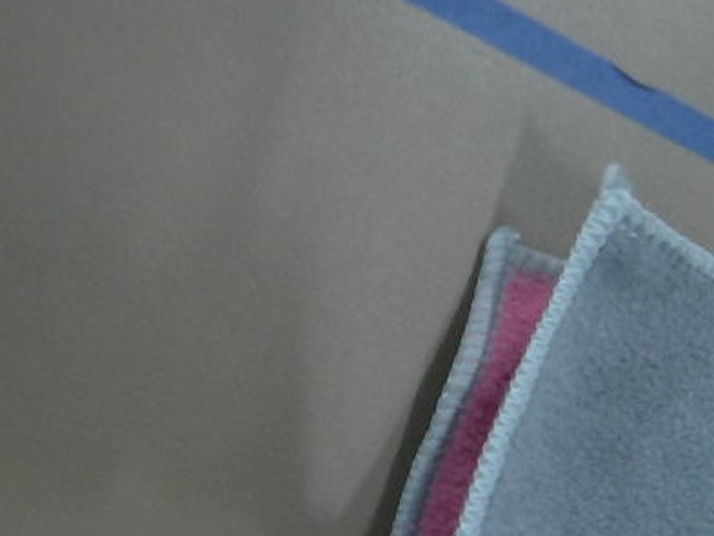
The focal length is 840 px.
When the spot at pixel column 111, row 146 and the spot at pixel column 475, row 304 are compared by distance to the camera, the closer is the spot at pixel column 111, row 146.
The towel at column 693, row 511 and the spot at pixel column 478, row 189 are 0.09 metres apart.
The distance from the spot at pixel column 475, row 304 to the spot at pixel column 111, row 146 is 0.08 metres.
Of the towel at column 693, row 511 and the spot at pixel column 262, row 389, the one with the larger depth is the towel at column 693, row 511.
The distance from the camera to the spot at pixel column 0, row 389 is 0.15 metres.
